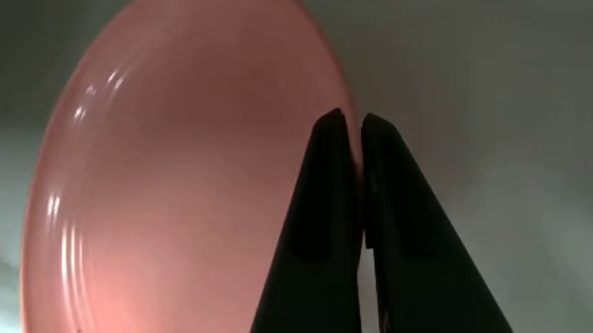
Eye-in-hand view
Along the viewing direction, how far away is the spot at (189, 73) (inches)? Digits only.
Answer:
6.3
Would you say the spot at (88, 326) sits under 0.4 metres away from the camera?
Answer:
yes
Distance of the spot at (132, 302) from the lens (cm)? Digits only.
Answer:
16.9
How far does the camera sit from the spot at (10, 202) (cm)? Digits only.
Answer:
21.6
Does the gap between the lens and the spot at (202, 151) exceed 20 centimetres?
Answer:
no
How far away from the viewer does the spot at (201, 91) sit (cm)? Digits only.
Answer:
15.9
